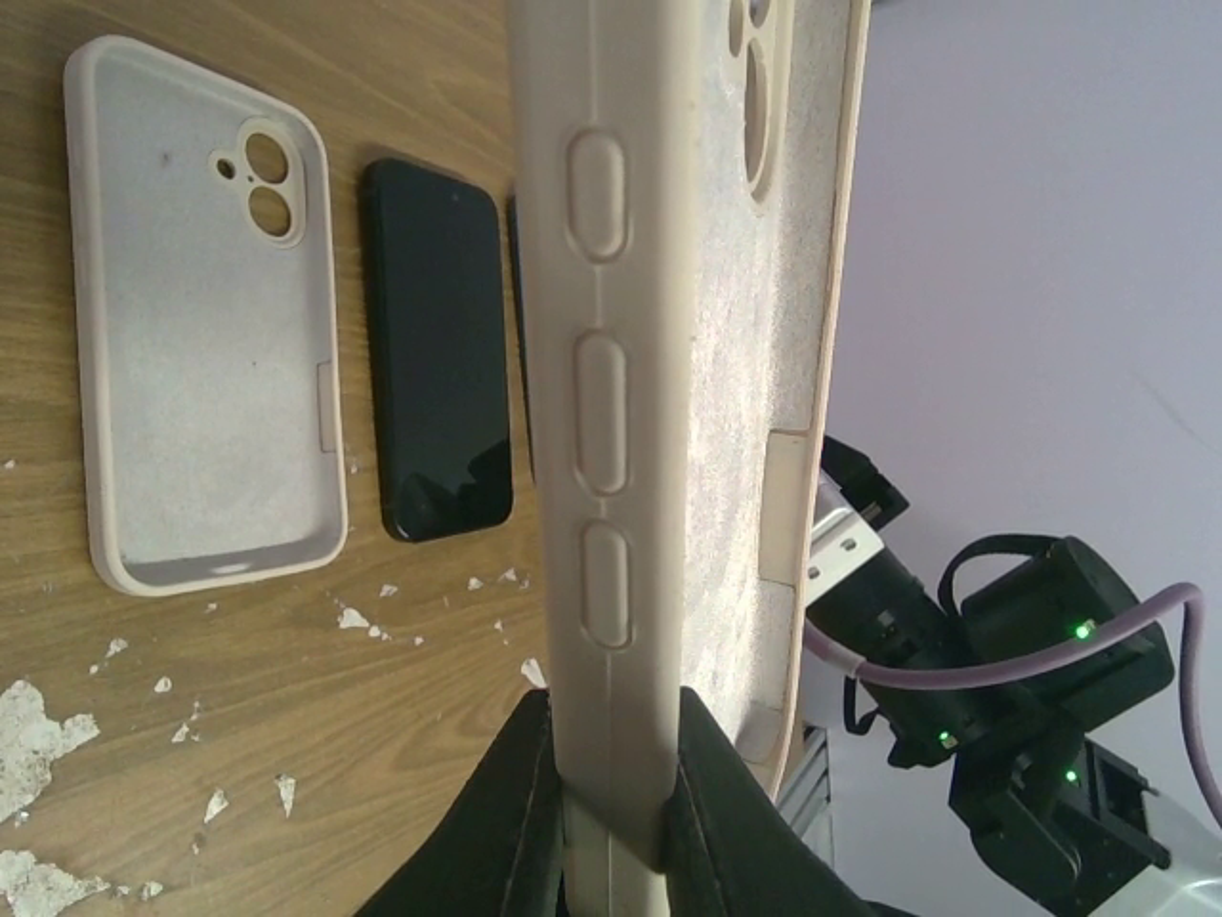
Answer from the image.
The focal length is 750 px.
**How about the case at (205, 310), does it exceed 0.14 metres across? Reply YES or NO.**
NO.

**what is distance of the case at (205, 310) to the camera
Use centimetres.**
22.1 centimetres.

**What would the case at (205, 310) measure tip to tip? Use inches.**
6.0 inches.

